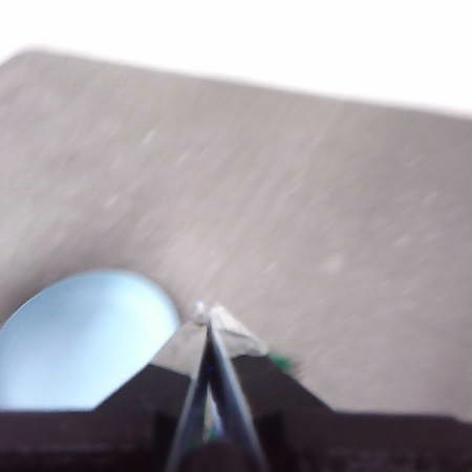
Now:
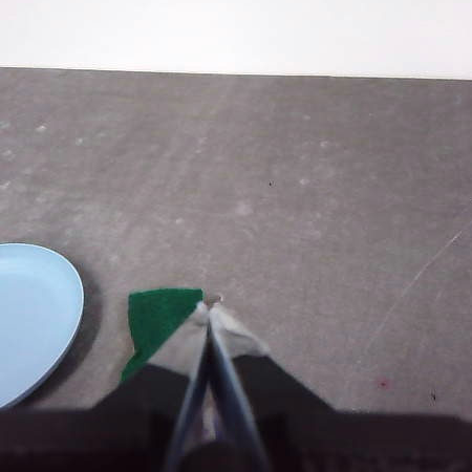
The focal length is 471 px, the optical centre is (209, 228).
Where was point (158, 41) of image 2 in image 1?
[270, 55]
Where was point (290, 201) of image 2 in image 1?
[385, 264]
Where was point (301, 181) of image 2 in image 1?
[401, 240]
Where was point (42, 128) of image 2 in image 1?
[149, 138]
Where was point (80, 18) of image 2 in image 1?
[194, 24]
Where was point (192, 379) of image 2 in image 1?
on the gripper
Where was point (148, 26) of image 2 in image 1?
[261, 40]
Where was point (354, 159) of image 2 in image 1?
[460, 224]
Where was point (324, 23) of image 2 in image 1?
[451, 59]
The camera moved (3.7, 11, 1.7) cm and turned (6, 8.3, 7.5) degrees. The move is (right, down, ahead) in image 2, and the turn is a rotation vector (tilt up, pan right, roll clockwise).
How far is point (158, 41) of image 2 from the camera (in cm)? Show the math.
Same point in image 1: (270, 55)
Lens distortion: small
Corrected for the turn = (270, 55) rotated by (-6, -8.3, -7.5) degrees = (182, 108)
Disparity in y = 108 - 41 = 67 px
Pixels from centre = 108 - 228 = -120 px
Depth = (focal length * move down - pixels from centre * move ahead) / disparity = (471 * 11 - (-120) * 1.7) / 67 = (5181 - (-204)) / 67 = 5385 / 67 = 80.4 cm
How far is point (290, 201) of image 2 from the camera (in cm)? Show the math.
Same point in image 1: (385, 264)
Lens distortion: small
Corrected for the turn = (385, 264) rotated by (-6, -8.3, -7.5) degrees = (319, 293)
Disparity in y = 293 - 201 = 92 px
Pixels from centre = 293 - 228 = 65 px
Depth = (focal length * move down - pixels from centre * move ahead) / disparity = (471 * 11 - 65 * 1.7) / 92 = (5181 - 110.5) / 92 = 5070.5 / 92 = 55.1 cm
